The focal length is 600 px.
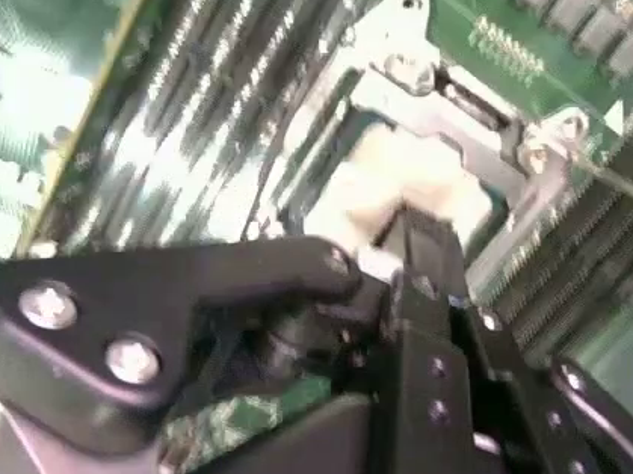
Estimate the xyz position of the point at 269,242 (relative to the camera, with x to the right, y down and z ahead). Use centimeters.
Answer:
(-0.8, 0.1, 11.2)

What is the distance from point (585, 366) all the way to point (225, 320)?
0.490ft

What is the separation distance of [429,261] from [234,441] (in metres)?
0.113

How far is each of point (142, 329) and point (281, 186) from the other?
0.098 m

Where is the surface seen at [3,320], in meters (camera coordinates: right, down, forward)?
(-0.035, 0.010, 0.071)

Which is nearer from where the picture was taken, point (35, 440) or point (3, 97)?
point (35, 440)

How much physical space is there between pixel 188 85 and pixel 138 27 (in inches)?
1.08

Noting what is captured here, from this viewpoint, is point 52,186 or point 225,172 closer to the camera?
point 52,186

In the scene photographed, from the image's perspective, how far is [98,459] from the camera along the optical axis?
71mm

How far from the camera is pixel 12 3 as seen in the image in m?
0.158

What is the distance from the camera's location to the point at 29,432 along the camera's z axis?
0.071 metres

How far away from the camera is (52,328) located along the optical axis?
0.073 meters

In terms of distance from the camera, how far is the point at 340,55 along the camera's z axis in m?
0.160

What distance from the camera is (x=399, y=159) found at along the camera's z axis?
0.165 metres

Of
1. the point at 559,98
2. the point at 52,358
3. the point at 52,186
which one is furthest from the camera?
the point at 559,98

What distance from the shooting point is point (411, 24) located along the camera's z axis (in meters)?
0.155

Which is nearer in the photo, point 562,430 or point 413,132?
point 562,430

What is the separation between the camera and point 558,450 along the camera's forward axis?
0.086 metres

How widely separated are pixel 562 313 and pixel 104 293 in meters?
0.154

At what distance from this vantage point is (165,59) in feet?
0.526

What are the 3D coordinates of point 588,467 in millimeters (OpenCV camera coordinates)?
(41, 35, 85)

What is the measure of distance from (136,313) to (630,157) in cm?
14.9

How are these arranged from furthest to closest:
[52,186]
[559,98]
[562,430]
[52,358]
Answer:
[559,98]
[52,186]
[562,430]
[52,358]
